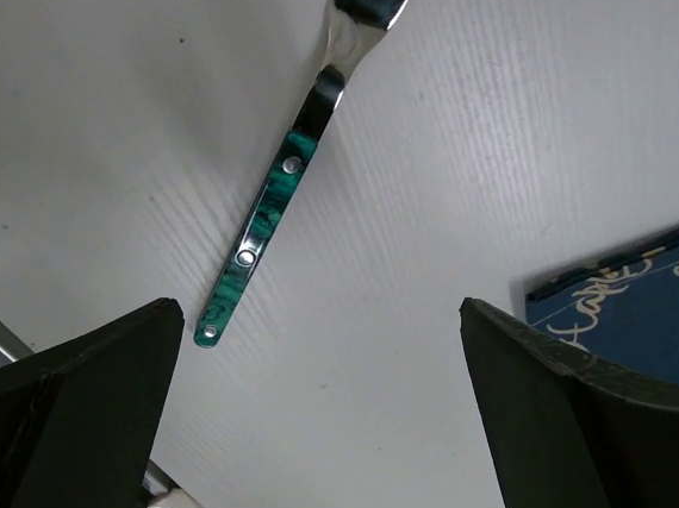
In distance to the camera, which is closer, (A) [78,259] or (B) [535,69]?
(B) [535,69]

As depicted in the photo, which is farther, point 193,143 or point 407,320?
point 407,320

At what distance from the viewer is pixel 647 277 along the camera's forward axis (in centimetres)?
23.5

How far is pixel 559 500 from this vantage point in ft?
0.278

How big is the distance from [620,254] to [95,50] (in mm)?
242

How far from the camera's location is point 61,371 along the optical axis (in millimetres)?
87

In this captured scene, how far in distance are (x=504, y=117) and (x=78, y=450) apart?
177 millimetres

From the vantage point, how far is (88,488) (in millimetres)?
95

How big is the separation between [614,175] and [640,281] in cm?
6.6

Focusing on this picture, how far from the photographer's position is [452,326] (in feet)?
0.793

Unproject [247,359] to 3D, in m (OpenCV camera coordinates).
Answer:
(-0.047, 0.055, 0.239)

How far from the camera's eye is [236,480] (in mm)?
293

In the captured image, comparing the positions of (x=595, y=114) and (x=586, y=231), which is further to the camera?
(x=586, y=231)

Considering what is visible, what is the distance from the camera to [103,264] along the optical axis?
0.659 feet

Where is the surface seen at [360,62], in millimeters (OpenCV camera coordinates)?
(8, -69, 169)

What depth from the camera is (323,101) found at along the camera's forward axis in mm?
168

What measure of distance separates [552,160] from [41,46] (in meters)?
0.198

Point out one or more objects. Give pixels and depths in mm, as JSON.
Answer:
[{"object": "green-handled fork", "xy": [275, 202], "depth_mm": 184}]
